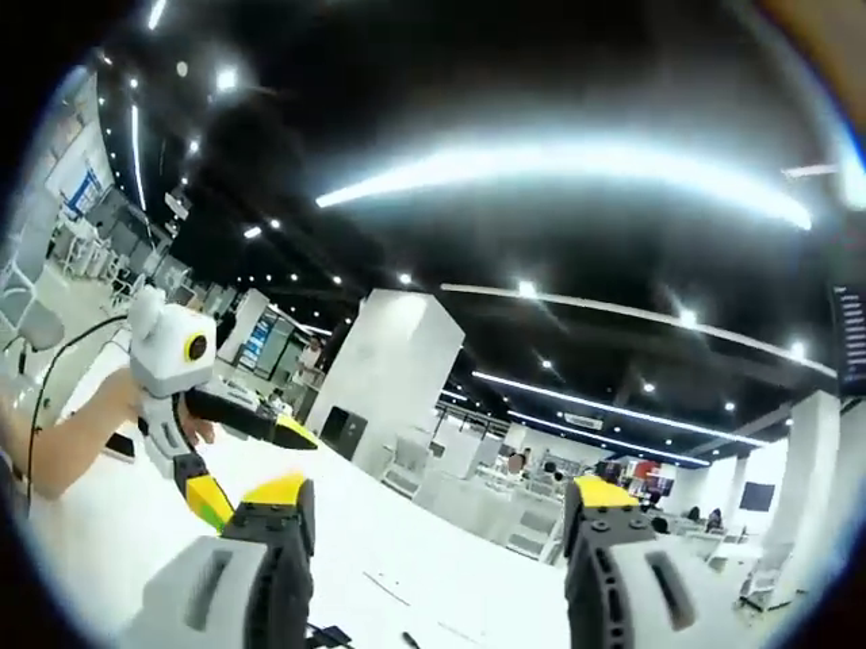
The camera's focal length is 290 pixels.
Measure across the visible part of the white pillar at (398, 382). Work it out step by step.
True size ≈ 144.4 cm
Opposite edges: (338, 354), (436, 401)
Size in the image = √((436 - 338)² + (401 - 354)²) = 109 px
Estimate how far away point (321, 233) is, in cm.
351.6
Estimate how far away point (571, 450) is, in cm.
544.3
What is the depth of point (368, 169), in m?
2.225
